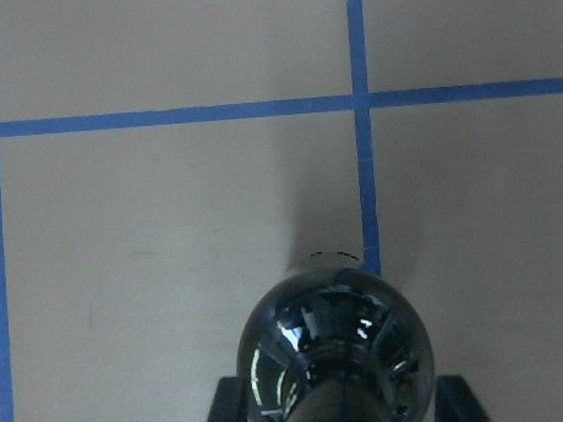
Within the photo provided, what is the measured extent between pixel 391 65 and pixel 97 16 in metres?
0.192

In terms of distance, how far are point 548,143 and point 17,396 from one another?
375mm

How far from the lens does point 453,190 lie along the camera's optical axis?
1.159ft

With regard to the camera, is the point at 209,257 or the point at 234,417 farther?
the point at 209,257

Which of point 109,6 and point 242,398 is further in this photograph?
point 109,6

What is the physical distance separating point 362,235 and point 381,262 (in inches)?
0.81

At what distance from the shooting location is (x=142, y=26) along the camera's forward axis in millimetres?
366

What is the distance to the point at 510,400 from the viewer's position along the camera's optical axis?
0.351m

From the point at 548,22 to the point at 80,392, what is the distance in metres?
0.379

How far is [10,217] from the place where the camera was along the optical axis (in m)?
0.372

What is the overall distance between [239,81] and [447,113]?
13.4 centimetres

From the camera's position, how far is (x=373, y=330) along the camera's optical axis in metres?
0.188

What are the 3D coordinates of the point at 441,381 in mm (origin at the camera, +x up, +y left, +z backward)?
(-45, -42, -149)

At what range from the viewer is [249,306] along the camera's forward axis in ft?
1.186

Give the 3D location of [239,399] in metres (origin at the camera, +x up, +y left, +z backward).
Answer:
(-0.047, 0.011, -0.143)

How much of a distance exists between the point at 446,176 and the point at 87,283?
9.39 inches

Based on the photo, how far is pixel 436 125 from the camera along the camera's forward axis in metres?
0.354

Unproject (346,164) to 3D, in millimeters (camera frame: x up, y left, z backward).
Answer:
(30, -42, -357)

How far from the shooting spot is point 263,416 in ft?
0.632

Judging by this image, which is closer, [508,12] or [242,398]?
[242,398]

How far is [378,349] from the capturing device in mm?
185
